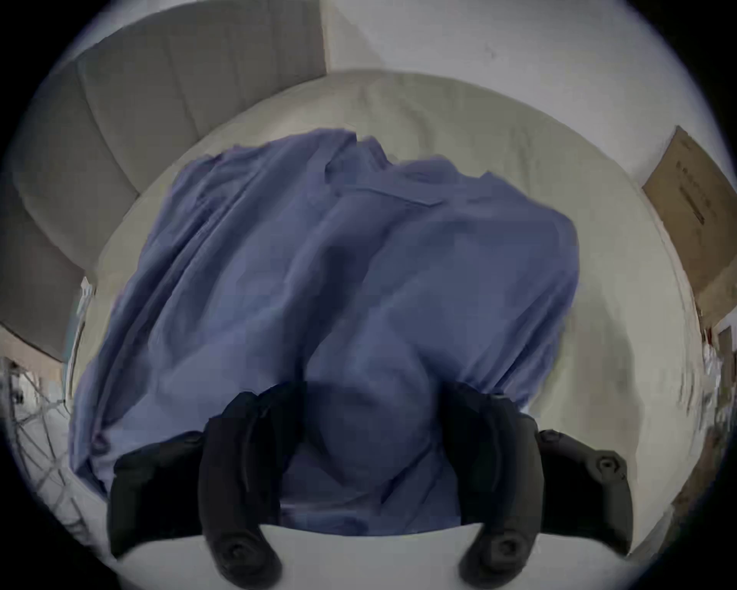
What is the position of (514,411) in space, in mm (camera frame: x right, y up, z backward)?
(73, -58, -83)

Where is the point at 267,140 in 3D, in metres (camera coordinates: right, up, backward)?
(-0.120, 0.185, -0.199)

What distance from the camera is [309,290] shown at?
0.147 metres

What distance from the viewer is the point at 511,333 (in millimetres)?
124

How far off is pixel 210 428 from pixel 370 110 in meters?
0.366

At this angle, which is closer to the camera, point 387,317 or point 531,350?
point 531,350

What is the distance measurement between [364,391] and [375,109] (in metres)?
0.339

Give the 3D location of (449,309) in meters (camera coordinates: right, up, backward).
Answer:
(0.054, -0.009, -0.141)

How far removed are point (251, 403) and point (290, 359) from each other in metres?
0.046

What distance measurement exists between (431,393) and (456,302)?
63 millimetres

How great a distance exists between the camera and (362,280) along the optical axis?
155 mm

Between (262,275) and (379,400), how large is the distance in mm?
126

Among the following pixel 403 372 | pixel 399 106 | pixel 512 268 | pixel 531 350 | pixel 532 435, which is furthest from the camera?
pixel 399 106

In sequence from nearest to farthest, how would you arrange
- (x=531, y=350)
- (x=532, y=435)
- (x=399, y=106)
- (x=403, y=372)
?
(x=532, y=435) < (x=531, y=350) < (x=403, y=372) < (x=399, y=106)

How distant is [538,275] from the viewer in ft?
0.485

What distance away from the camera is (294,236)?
0.172 metres

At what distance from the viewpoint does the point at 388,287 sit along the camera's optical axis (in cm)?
14.8

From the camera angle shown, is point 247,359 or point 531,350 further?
point 247,359

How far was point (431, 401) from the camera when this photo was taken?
12.3cm

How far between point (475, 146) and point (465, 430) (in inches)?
10.56

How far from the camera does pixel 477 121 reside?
9.38 inches

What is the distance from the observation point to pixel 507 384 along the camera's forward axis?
98mm

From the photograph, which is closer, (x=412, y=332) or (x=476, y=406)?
(x=476, y=406)
